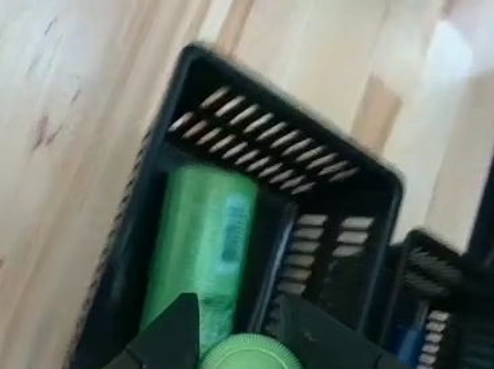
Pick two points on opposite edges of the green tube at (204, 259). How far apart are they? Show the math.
Physical span ≈ 3.7 cm
Opposite edges: (155, 251), (243, 267)
Span in the image = √((243 − 155)² + (267 − 251)²) = 89 px
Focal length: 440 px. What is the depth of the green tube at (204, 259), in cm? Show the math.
Depth = focal length × physical span / span in the image = 440 × 3.7 / 89 = 18.3 cm
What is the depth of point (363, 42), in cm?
24.8
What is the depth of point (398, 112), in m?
0.264
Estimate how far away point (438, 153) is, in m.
0.285
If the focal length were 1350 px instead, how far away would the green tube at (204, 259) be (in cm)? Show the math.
Depth = focal length × physical span / span in the image = 1350 × 3.7 / 89 = 56.1 cm
